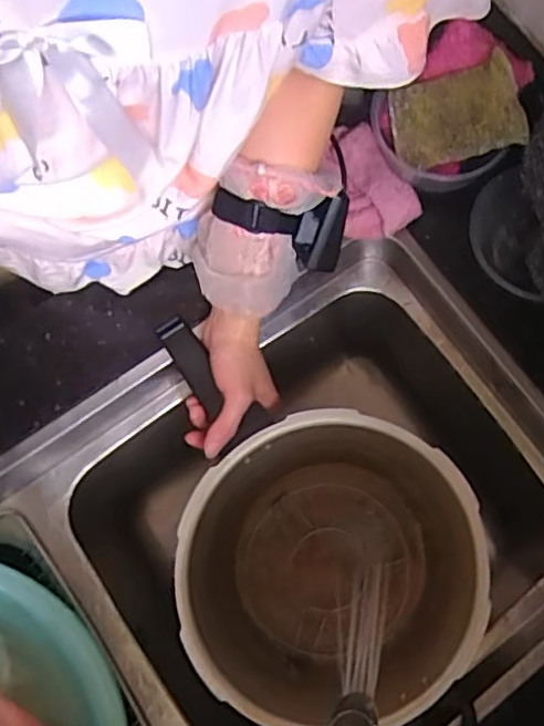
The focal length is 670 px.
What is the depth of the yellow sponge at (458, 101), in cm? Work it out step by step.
Edges: (391, 129), (518, 91)
Real span: about 12.3 cm
Apparent span = sqrt((518 - 391)^2 + (129 - 91)^2) = 133 px
Distance = focal length * real span / apparent span = 670 * 12.3 / 133 = 62.0 cm
